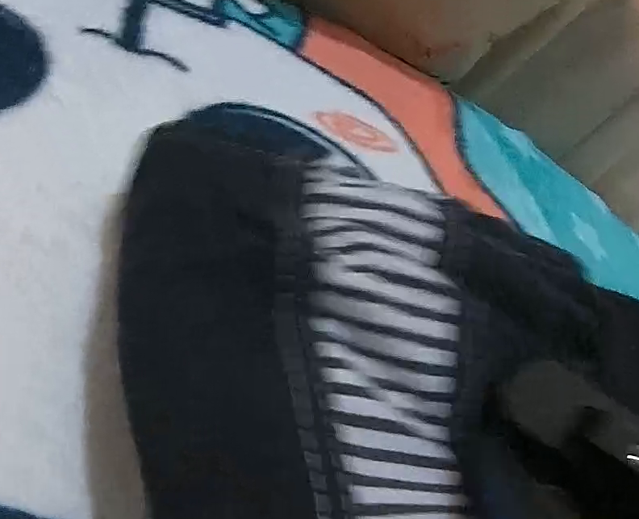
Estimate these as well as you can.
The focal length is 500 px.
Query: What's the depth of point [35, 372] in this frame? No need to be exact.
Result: Looks like 10 cm.
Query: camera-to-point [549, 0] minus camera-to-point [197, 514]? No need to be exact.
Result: 23 cm.
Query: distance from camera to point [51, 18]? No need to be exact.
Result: Its depth is about 18 cm.
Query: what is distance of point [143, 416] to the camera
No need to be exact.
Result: Close to 9 cm.
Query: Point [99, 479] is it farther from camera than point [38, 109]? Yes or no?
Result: no
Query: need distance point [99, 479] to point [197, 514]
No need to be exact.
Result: About 4 cm.
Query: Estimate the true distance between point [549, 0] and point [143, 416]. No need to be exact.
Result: Just about 37 cm.
